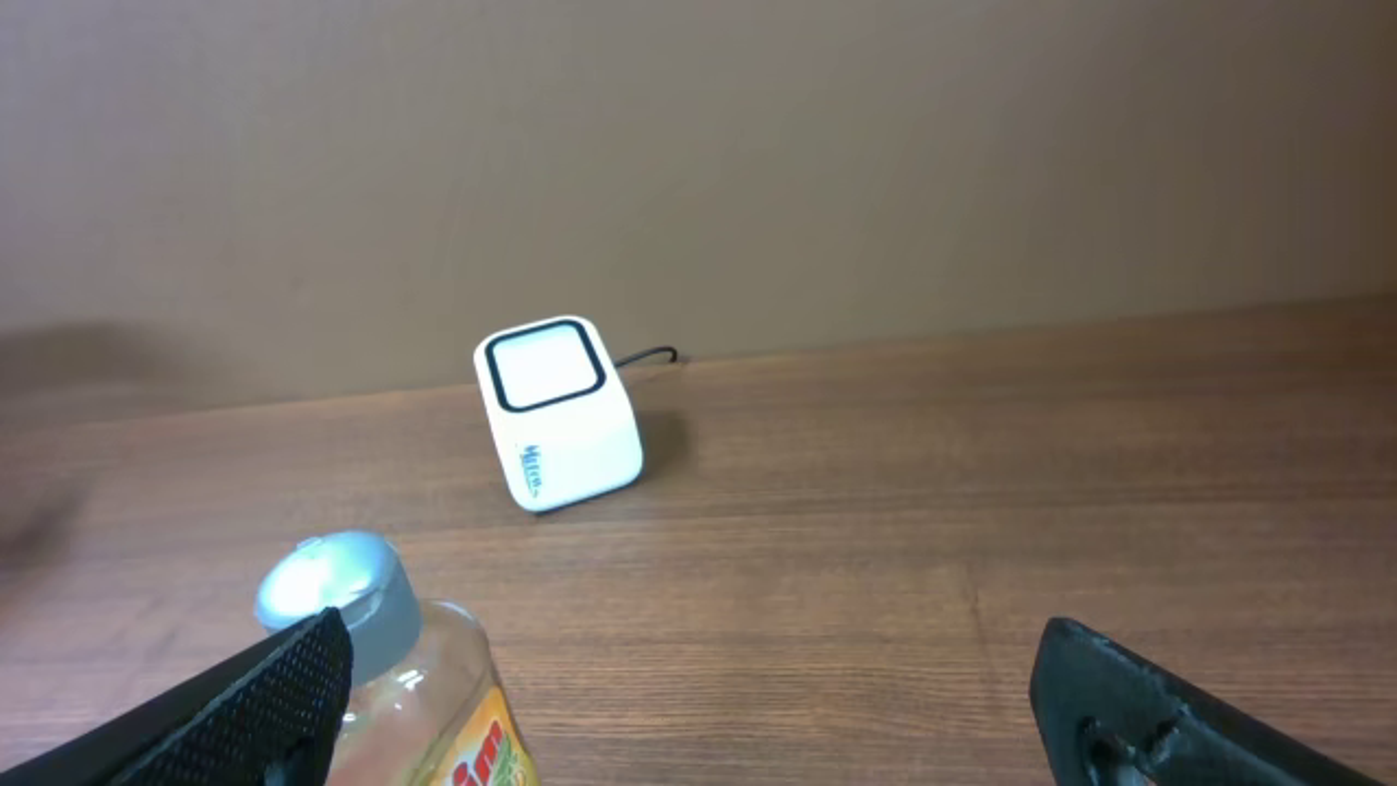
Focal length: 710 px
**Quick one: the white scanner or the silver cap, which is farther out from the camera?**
the white scanner

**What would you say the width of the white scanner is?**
0.09 m

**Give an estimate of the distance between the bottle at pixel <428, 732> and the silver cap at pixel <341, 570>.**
0.05 m

